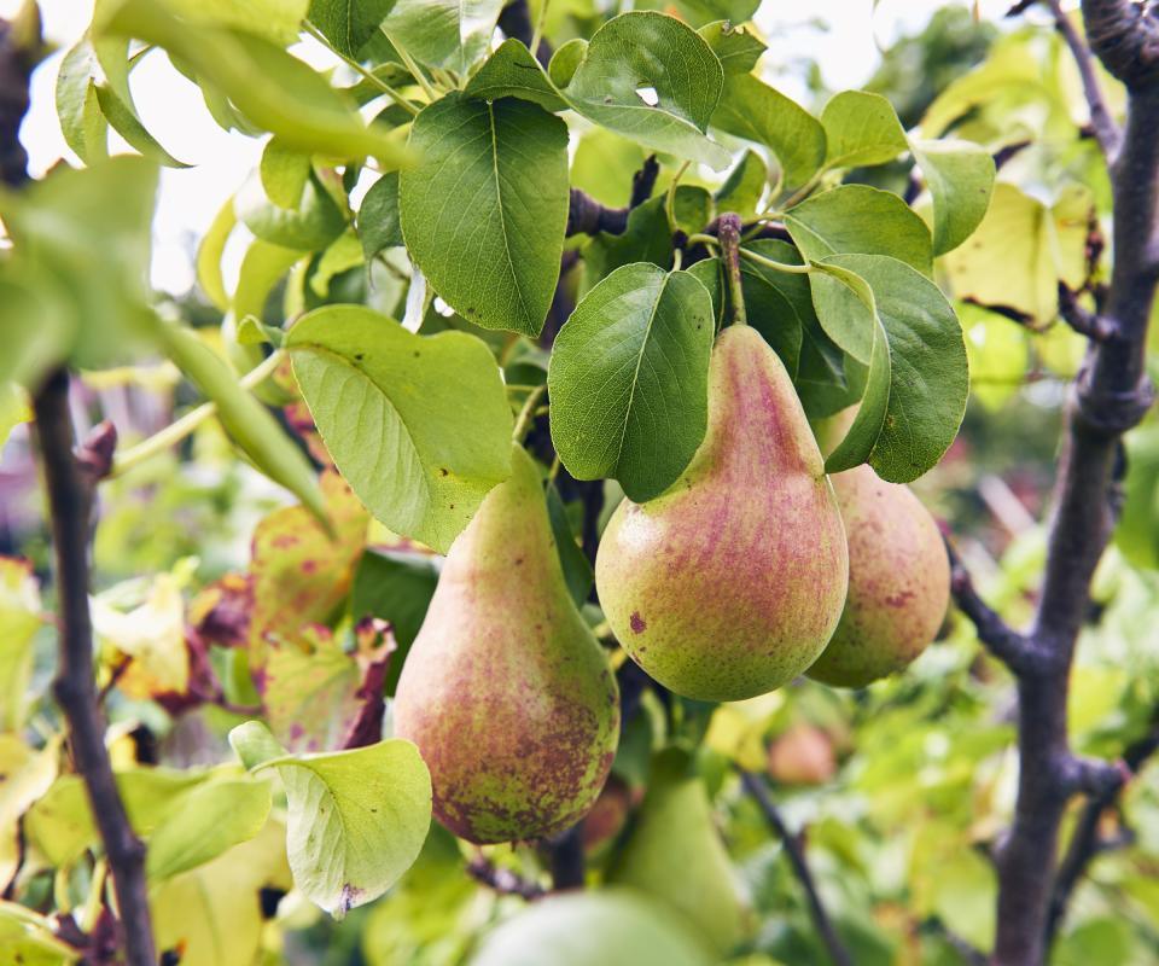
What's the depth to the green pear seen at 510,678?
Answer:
19.0 in
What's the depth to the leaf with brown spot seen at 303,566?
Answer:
23.6 in
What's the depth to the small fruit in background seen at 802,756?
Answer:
44.7 in
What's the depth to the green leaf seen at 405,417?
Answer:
17.4 in
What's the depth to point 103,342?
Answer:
12.7 in
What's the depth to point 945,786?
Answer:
37.6 in
